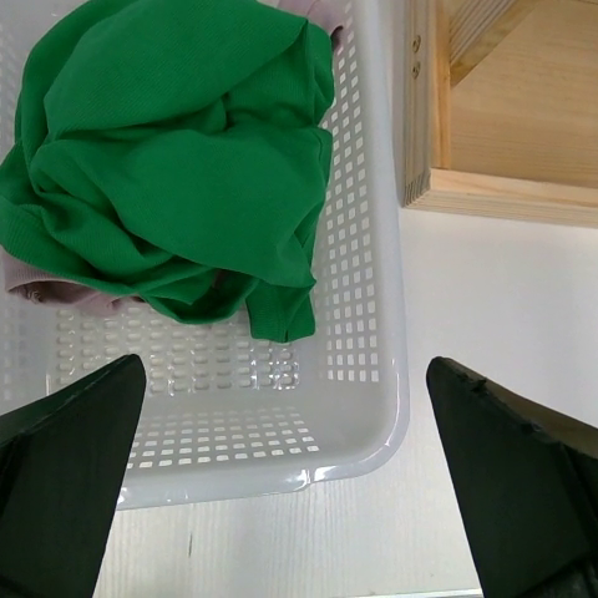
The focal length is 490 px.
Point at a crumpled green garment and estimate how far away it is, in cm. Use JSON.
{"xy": [170, 162], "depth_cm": 26.2}
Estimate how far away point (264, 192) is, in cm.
28.1
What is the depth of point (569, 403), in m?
0.412
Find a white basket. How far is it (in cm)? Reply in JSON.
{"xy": [388, 313], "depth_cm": 28.3}
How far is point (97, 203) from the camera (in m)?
0.259
